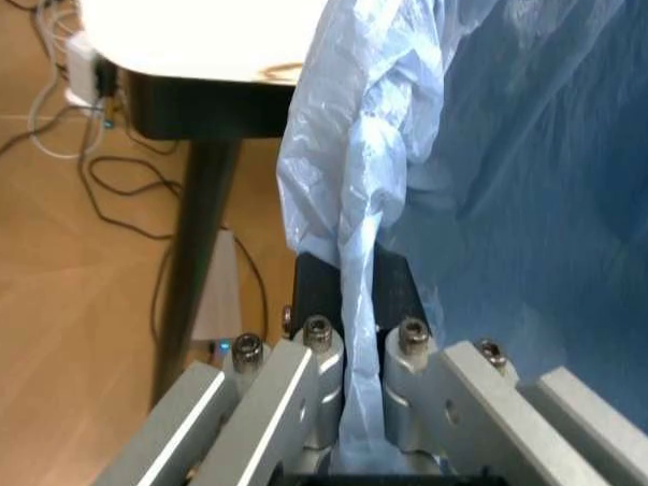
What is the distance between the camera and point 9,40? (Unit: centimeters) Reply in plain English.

The distance between the lens and point 9,40 is 104.2cm.

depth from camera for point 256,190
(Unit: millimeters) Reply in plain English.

Point 256,190 appears at a camera distance of 1181mm.

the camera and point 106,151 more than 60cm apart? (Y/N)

Y

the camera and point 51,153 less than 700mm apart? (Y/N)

N

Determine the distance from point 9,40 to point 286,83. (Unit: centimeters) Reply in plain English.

Going straight from point 9,40 to point 286,83 covers 132.9cm.

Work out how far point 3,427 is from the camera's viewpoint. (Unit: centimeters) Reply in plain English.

Point 3,427 has a depth from the camera of 66.3cm.

